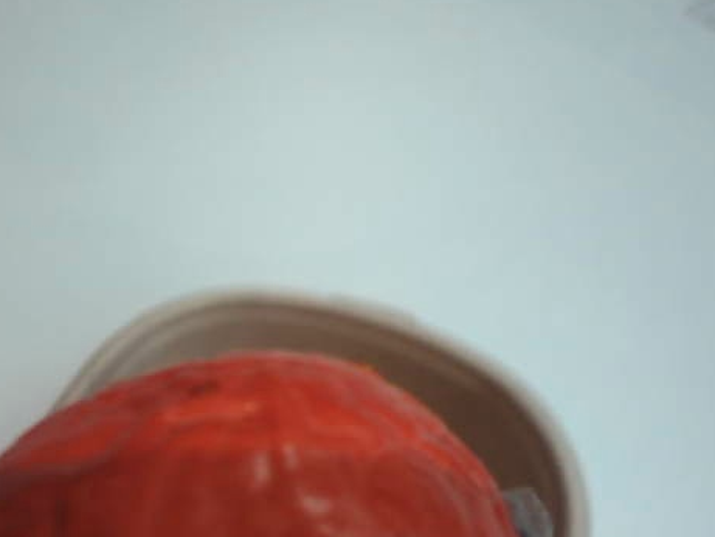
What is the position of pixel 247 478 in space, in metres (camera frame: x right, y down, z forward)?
(-0.010, 0.019, 0.065)

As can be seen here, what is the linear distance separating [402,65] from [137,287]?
17.3cm

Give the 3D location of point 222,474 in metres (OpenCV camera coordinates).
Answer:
(-0.012, 0.019, 0.065)

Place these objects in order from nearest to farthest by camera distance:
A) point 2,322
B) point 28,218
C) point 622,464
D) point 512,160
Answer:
point 622,464, point 2,322, point 28,218, point 512,160

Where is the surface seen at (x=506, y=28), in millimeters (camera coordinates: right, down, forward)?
(76, -123, 364)

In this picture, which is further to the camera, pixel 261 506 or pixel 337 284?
pixel 337 284

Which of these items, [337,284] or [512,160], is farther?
[512,160]

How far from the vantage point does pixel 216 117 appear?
0.308 meters

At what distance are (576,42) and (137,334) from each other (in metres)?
0.278

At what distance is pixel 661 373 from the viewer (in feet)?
0.751

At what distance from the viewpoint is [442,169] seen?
29.0 centimetres

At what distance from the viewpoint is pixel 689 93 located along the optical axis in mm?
329

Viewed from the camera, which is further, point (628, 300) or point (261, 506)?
point (628, 300)

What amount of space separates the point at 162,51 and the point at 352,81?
97mm

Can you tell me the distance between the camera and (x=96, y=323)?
9.13 inches

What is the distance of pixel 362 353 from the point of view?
18.2 centimetres

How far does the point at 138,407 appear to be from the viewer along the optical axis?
2.92 inches

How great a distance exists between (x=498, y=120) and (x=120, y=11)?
207 mm

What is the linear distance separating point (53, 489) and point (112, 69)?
0.301m

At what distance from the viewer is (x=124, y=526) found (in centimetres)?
6.2

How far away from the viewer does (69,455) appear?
0.070 meters

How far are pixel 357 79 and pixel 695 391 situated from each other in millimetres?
194

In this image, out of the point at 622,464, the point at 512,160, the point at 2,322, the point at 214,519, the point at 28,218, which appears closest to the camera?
the point at 214,519
